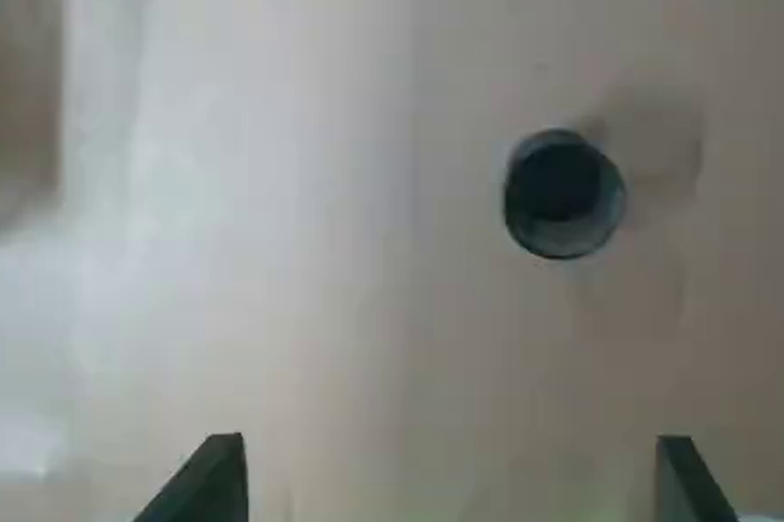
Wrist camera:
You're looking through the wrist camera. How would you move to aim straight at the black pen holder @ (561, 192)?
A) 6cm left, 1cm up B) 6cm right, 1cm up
B) 6cm right, 1cm up
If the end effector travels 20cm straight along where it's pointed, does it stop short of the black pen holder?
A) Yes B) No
A) Yes
